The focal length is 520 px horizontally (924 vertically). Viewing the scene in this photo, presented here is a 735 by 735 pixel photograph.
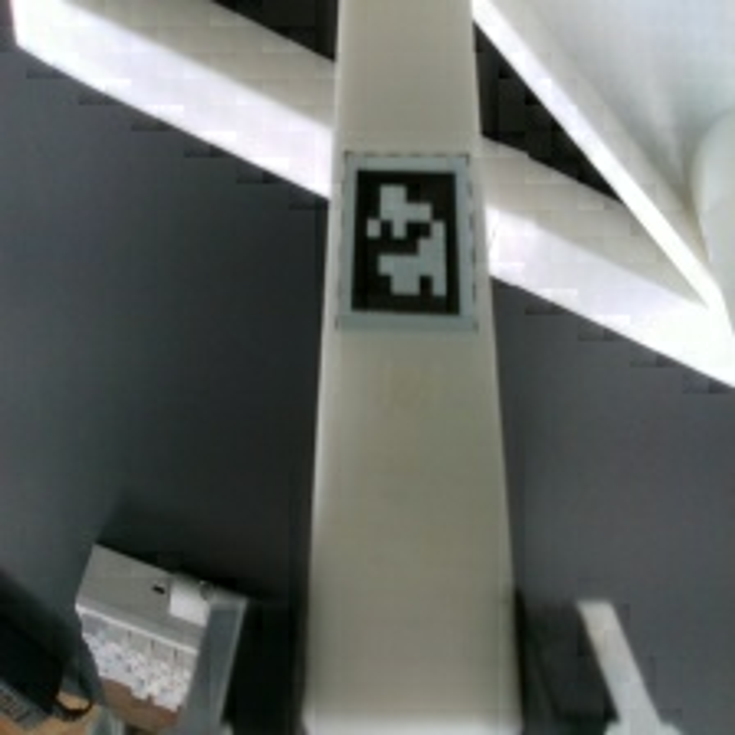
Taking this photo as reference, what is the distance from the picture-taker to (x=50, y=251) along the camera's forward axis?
0.302m

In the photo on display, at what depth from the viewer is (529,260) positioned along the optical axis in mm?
235

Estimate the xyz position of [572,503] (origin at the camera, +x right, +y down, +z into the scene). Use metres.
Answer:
(0.134, 0.054, 0.349)

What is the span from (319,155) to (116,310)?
16.6 centimetres

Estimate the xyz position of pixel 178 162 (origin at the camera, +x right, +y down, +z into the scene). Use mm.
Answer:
(-100, -58, 268)

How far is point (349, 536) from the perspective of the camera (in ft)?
0.264

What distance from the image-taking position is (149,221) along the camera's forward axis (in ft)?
0.938

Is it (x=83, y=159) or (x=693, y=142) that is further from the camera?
(x=83, y=159)

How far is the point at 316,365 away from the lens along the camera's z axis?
1.048 ft

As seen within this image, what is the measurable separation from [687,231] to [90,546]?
44.8 centimetres

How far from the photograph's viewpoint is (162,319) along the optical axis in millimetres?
317

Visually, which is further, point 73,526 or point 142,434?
point 73,526

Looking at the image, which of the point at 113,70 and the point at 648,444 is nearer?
the point at 113,70

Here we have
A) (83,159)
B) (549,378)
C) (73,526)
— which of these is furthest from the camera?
(73,526)

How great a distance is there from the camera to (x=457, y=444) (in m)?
0.084

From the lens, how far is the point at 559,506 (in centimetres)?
35.2

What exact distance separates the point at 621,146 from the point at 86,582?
1.395 feet

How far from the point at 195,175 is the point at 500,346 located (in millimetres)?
175

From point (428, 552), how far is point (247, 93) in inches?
6.61

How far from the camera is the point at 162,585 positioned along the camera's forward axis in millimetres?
438

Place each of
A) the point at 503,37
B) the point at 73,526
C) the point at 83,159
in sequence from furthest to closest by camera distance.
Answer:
the point at 73,526
the point at 83,159
the point at 503,37

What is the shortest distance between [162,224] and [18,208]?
0.274ft

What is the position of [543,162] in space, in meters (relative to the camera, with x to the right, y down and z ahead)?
(0.081, -0.054, 0.248)
